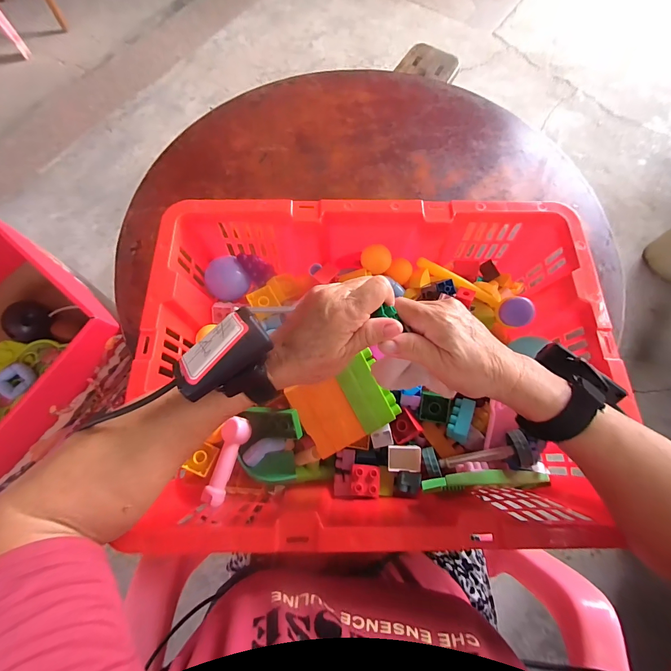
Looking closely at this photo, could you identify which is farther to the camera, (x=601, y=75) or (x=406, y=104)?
(x=601, y=75)

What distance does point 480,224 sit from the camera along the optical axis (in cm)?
40.8

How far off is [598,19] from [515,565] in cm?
214.5

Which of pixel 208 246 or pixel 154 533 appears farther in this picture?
pixel 208 246

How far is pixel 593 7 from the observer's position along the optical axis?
1.48 m

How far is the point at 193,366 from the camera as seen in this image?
233 mm

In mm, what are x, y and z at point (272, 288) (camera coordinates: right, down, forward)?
(-78, -58, 423)

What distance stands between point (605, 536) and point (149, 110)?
173.9cm

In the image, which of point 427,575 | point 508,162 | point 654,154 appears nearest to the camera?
point 427,575

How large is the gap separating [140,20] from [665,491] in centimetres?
216.2

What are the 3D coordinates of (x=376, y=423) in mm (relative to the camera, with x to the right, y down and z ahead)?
(45, 97, 372)

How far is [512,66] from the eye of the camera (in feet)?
4.67

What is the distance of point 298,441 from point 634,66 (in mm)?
2063

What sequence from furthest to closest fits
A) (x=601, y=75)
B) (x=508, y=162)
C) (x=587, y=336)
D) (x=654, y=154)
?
(x=601, y=75) → (x=654, y=154) → (x=508, y=162) → (x=587, y=336)

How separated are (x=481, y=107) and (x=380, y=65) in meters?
1.03

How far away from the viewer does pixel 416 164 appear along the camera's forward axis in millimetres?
620

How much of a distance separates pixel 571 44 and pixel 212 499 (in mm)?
2117

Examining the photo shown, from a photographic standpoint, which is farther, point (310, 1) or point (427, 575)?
point (310, 1)

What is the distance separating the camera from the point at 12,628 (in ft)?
0.56

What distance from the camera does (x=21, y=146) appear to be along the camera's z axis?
1.26 meters

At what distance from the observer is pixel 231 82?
1368 millimetres

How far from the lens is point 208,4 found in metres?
1.51

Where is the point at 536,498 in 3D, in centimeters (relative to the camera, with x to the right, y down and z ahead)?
(21.3, 17.3, 36.0)
